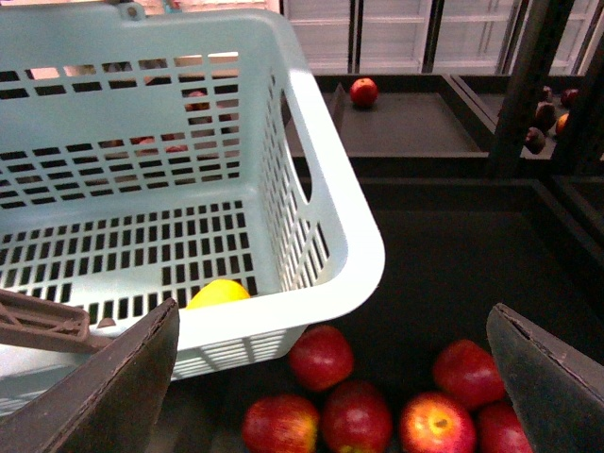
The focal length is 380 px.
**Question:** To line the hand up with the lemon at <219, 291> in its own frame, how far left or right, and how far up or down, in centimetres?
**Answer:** left by 7.9 cm, down by 13.5 cm

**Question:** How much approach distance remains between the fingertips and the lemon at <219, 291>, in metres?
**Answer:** 0.176 m

